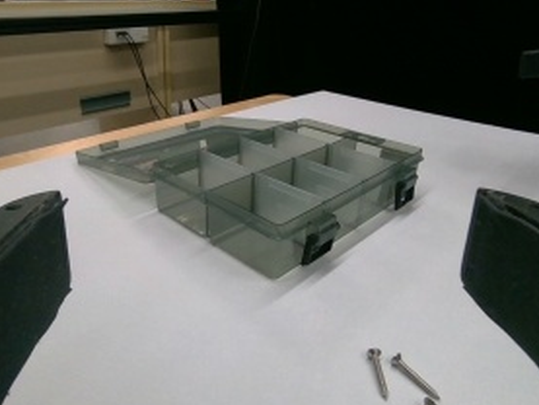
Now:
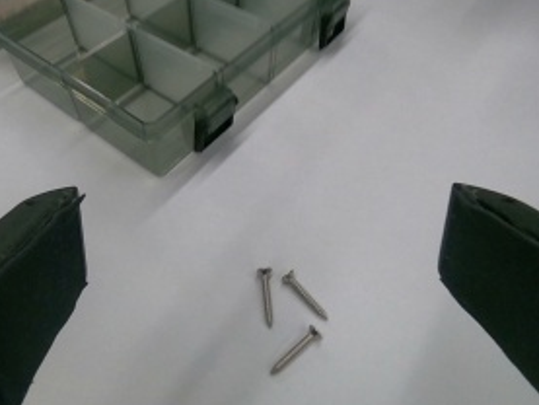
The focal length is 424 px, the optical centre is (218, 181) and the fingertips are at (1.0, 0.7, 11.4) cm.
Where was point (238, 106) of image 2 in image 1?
[336, 236]
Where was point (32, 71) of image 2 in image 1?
[174, 197]
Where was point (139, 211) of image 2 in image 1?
[256, 302]
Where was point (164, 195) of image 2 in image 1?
[277, 293]
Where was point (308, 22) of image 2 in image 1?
[386, 186]
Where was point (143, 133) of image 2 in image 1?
[273, 233]
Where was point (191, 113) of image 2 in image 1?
[305, 229]
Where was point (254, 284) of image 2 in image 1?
[366, 364]
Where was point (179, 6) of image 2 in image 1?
[286, 167]
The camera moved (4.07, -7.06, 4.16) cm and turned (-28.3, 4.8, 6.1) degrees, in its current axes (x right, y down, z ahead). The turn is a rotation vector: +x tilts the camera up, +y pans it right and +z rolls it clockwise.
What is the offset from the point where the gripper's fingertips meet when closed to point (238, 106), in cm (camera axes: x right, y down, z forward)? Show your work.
Same point in image 1: (336, 236)
Lens distortion: small
Corrected for the turn = (336, 236) rotated by (28.3, -4.8, -6.1) degrees = (298, 8)
Parallax in y = 8 - 106 = -98 px
Pixels from centre = 8 - 181 = -173 px
Depth = (focal length * move down - pixels from centre * move ahead) / parallax = (424 * (-7.06) - (-173) * 4.16) / (-98) = (-2993.44 - (-719.68)) / (-98) = -2273.76 / (-98) = 23.2 cm
Right of the camera = (x - centre x) * depth / focal length = (238 - 218) * 23.2 / 424 = 1.1 cm
Down from the camera = (y - centre y) * depth / focal length = (106 - 181) * 23.2 / 424 = -4.1 cm
Offset = (right, down, depth) - fingertips = (1.1, -4.1, 23.2) - (1.0, 0.7, 11.4) = (0.1, -4.8, 11.8) cm
Between the fingers? no
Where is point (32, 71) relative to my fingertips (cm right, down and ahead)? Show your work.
Same point in image 1: (174, 197)
Lens distortion: small
Corrected for the turn = (174, 197) rotated by (28.3, -4.8, -6.1) degrees = (120, -20)
Parallax in y = -20 - 71 = -91 px
Pixels from centre = -20 - 181 = -201 px
Depth = (focal length * move down - pixels from centre * move ahead) / parallax = (424 * (-7.06) - (-201) * 4.16) / (-91) = (-2993.44 - (-836.16)) / (-91) = -2157.28 / (-91) = 23.7 cm
Right of the camera = (x - centre x) * depth / focal length = (32 - 218) * 23.7 / 424 = -10.4 cm
Down from the camera = (y - centre y) * depth / focal length = (71 - 181) * 23.7 / 424 = -6.1 cm
Offset = (right, down, depth) - fingertips = (-10.4, -6.1, 23.7) - (1.0, 0.7, 11.4) = (-11.4, -6.8, 12.3) cm
Between the fingers? no
